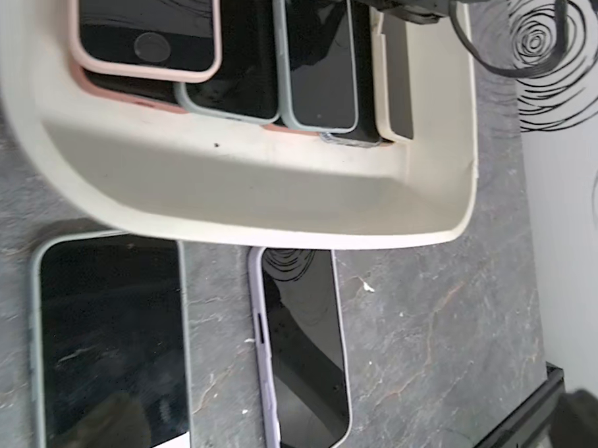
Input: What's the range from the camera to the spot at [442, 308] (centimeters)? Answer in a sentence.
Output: That's 48.1 cm.
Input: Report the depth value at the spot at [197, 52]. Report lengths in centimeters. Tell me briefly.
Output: Estimated at 24.9 cm.
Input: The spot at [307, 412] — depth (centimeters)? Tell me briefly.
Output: About 33.8 cm.
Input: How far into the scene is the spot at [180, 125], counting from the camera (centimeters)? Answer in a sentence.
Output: It's 28.1 cm away.
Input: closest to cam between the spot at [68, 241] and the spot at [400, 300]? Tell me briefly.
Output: Should be the spot at [68, 241].
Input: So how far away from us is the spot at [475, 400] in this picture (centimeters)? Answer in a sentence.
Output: It's roughly 51.7 cm from the lens.
